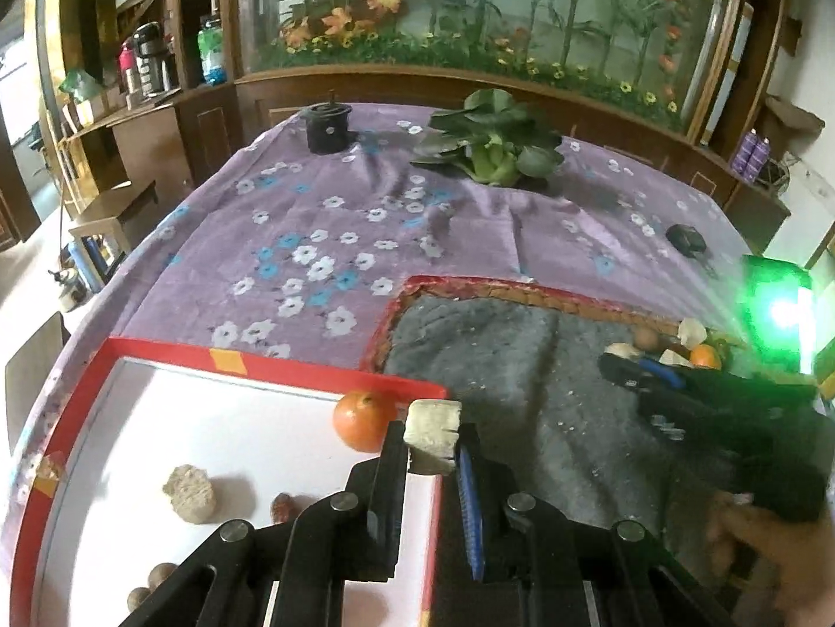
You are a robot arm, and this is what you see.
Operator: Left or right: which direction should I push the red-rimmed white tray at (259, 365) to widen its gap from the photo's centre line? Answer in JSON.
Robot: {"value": "left"}
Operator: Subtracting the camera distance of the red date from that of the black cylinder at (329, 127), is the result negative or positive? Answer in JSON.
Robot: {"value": "positive"}
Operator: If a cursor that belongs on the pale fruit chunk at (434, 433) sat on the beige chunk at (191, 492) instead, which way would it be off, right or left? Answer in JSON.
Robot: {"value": "left"}
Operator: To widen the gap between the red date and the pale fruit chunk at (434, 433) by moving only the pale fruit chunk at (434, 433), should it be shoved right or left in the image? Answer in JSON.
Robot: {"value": "right"}
